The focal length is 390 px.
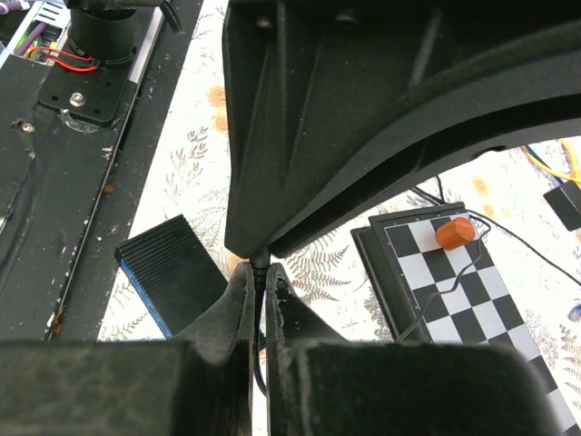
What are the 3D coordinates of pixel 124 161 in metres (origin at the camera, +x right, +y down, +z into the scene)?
(-0.166, -0.057, 0.381)

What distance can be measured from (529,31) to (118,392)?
0.263 ft

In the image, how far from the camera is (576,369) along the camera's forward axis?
1.709 ft

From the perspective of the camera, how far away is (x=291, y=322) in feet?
0.29

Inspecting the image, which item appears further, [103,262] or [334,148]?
[103,262]

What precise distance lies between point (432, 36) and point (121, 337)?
31.4 cm

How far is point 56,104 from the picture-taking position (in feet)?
1.20

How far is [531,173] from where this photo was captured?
686 millimetres

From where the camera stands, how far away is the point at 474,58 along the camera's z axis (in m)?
0.07

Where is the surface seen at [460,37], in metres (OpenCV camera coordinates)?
(0.031, -0.033, 0.075)

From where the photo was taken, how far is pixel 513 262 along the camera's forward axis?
0.56 metres

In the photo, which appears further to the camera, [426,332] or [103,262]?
[426,332]

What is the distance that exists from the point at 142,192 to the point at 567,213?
2.145ft

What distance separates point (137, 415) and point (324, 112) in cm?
8.8

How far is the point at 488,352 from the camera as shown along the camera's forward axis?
0.04 meters

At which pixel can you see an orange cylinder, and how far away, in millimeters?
(457, 232), 439 millimeters

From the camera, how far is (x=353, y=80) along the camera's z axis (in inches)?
3.79
